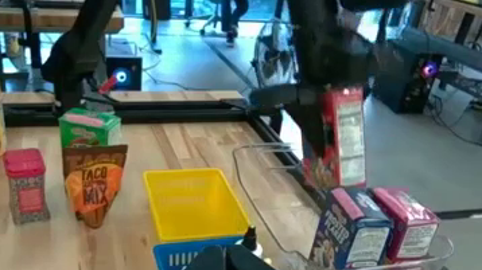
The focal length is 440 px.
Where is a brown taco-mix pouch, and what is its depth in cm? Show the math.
Location: (93, 164)
Edges: (67, 188), (120, 185)
Span in pixels = √((120 - 67)² + (188 - 185)²) = 53 px
Real span ≈ 6.8 cm
Distance from the camera = focal length · real span / span in pixels = 440 · 6.8 / 53 = 56.5 cm
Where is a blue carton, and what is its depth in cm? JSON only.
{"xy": [353, 229], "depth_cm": 42.2}
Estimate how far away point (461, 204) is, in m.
2.299
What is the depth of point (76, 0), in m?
1.737
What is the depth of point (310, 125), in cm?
51.1
